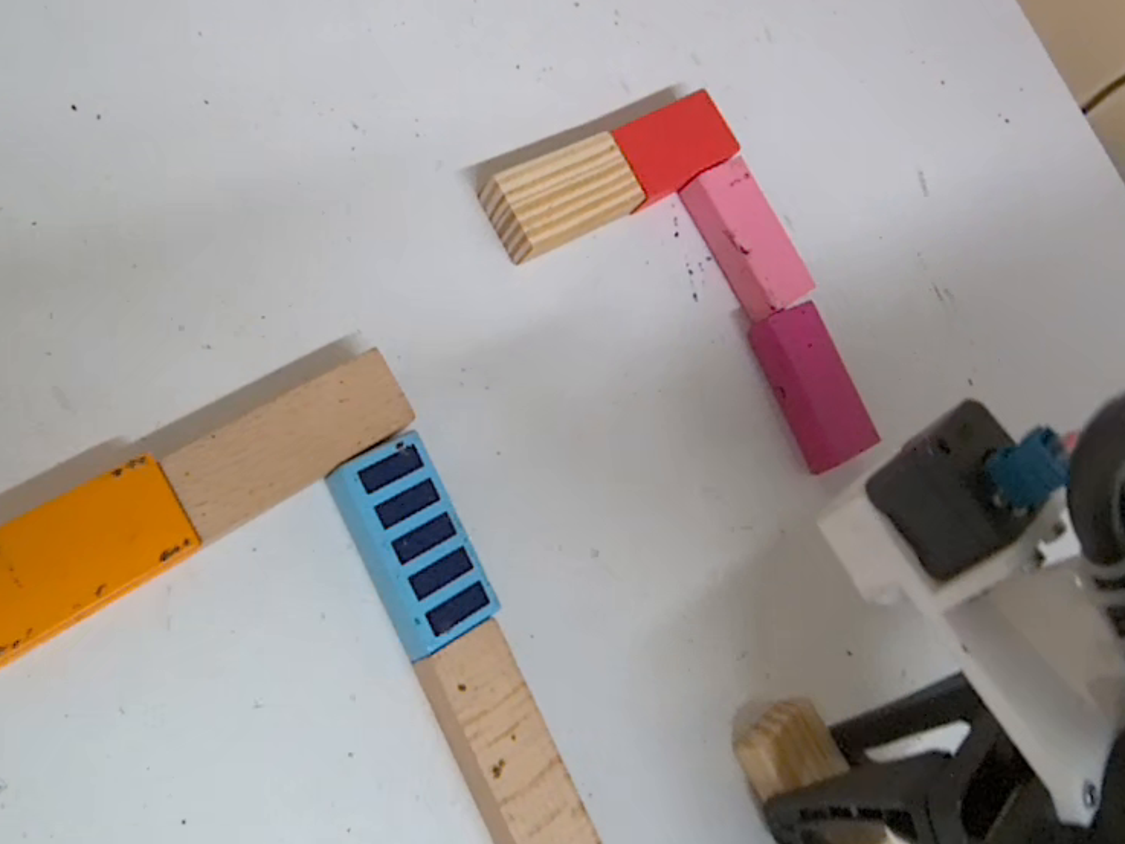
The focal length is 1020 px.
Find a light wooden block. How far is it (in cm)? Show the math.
Pixel: (290, 438)
Edges: (180, 502), (398, 386)
Apparent span = √((398 - 180)² + (502 - 386)²) = 247 px
Actual span ≈ 7.2 cm
Distance from the camera = focal length × actual span / apparent span = 1020 × 7.2 / 247 = 29.7 cm
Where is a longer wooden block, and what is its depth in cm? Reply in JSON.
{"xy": [512, 789], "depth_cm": 28.8}
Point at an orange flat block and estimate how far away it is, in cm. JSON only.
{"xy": [61, 560], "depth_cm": 25.5}
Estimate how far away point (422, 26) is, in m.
0.386
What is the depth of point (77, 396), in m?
0.284
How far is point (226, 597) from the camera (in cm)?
28.4
